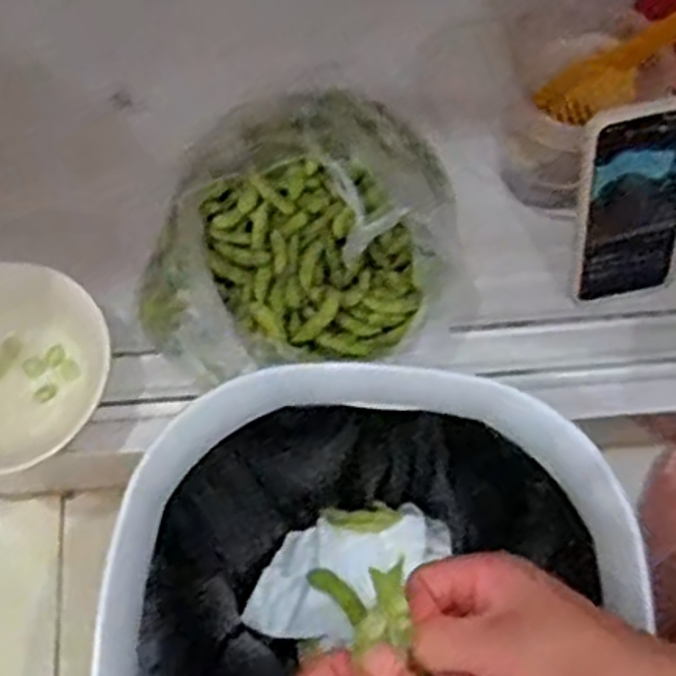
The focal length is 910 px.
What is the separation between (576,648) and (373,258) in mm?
363

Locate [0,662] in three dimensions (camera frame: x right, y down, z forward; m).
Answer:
(-0.274, 0.264, 0.742)

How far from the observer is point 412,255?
667 mm

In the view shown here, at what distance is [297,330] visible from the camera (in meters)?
0.667

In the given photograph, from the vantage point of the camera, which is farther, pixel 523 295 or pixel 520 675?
pixel 523 295

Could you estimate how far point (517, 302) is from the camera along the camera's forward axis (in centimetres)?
72.9

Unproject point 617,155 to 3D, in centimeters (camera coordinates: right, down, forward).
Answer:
(18.5, -12.1, 60.8)

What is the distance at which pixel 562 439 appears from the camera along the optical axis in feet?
1.600

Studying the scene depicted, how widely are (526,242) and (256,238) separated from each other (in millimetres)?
218

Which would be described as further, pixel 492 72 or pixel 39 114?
pixel 39 114

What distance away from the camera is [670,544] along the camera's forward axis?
0.728m

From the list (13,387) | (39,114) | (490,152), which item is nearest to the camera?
(13,387)

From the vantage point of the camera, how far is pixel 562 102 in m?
0.702

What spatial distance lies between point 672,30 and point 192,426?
42.7cm

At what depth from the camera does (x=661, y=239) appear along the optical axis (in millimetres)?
670

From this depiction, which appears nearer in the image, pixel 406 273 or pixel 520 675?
pixel 520 675

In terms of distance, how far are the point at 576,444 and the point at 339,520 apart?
0.666 feet

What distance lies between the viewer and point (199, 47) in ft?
2.718

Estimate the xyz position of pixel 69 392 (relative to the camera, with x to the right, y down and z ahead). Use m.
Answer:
(-0.200, 0.041, 0.675)

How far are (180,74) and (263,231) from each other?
244 millimetres

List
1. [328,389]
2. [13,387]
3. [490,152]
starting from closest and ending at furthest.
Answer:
[328,389]
[13,387]
[490,152]

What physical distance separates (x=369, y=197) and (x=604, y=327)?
205 mm

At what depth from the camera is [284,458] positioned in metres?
0.563
